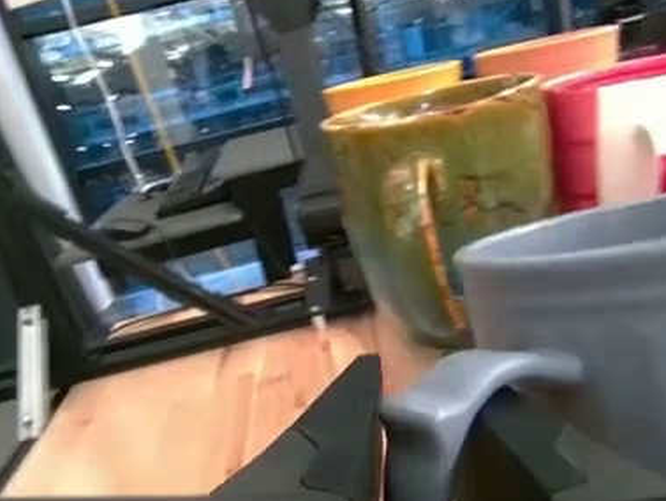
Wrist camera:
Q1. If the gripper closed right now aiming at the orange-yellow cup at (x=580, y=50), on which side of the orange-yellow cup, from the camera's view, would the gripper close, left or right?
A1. Left

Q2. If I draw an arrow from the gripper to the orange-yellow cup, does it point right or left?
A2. Right

